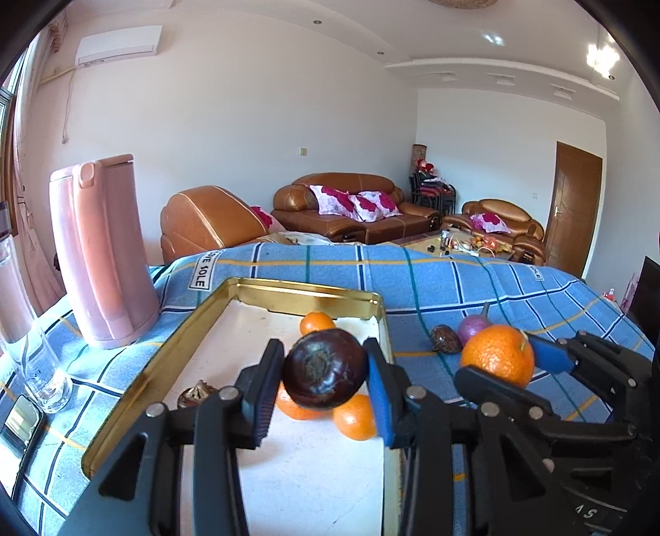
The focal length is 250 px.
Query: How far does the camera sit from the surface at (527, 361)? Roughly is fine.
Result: around 9 cm
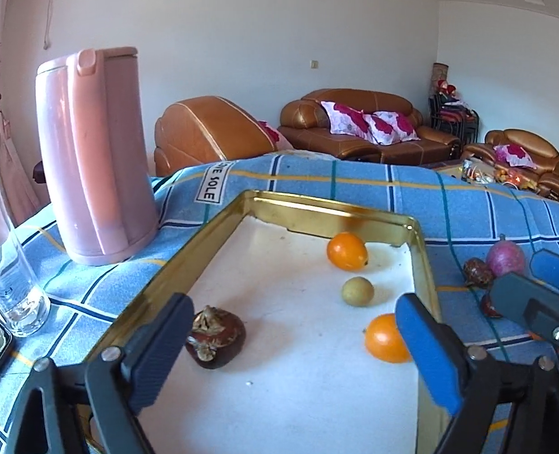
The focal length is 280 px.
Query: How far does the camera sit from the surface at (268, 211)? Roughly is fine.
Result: around 32 cm
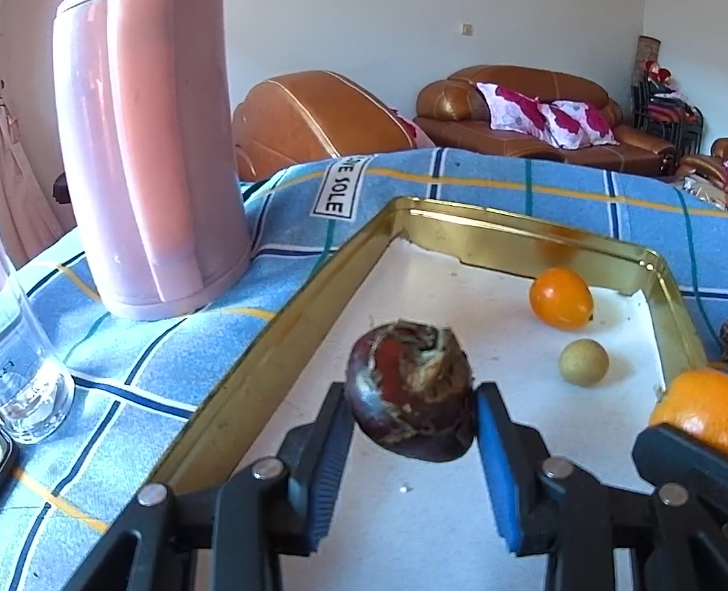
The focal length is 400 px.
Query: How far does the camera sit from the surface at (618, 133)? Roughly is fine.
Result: around 257 cm
